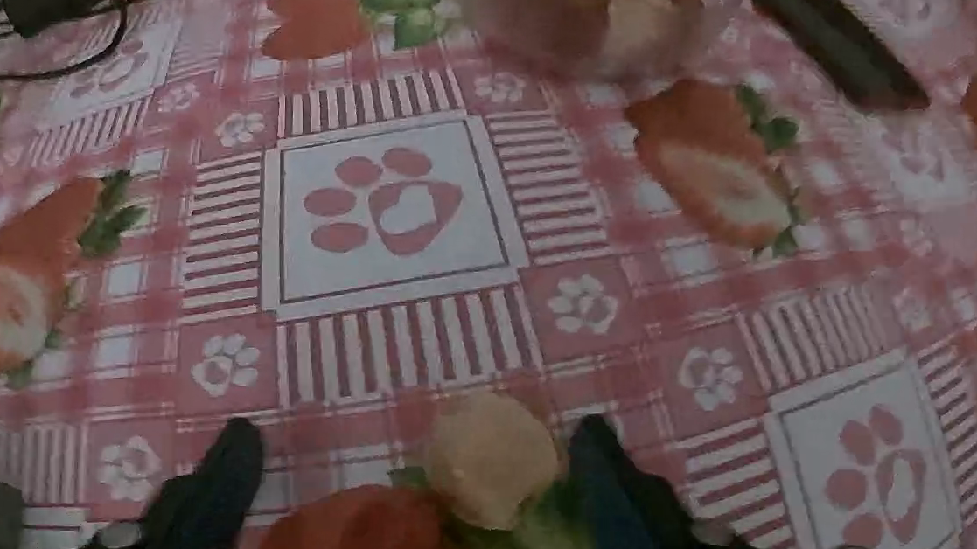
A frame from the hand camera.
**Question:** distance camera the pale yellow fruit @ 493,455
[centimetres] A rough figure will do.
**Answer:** 10 centimetres.

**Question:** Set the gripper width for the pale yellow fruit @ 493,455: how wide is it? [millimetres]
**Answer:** 25 millimetres.

